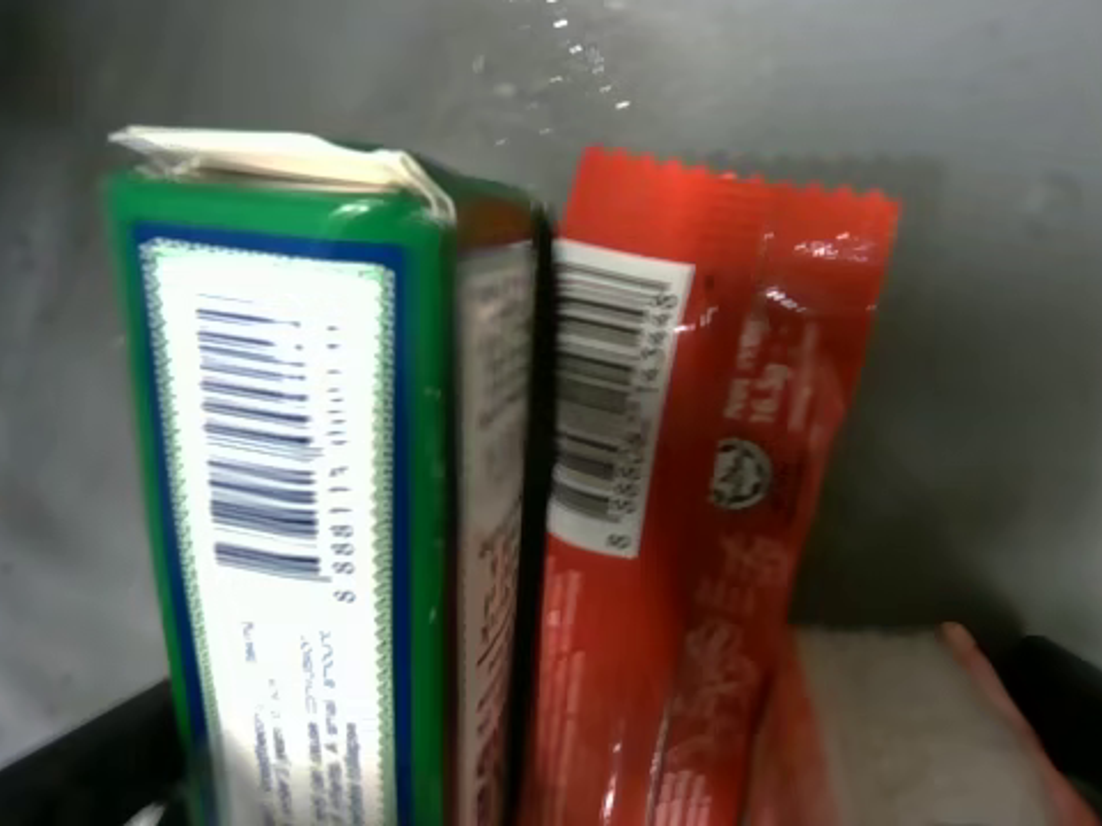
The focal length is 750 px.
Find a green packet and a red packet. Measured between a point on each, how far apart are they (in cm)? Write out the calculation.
Green packet: at (331, 262), depth ≈ 5.6 cm
Red packet: at (719, 265), depth ≈ 7.5 cm
Difference in the image plane ≈ 3.1 cm
Depth difference = 7.5 - 5.6 = 1.9 cm
Straight-line distance = √(difference in the image plane² + depth difference²) = √(3.1² + 1.9²) = 3.6 cm
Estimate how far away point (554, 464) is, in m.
0.085
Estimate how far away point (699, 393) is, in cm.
7.8
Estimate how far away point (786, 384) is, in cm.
7.7
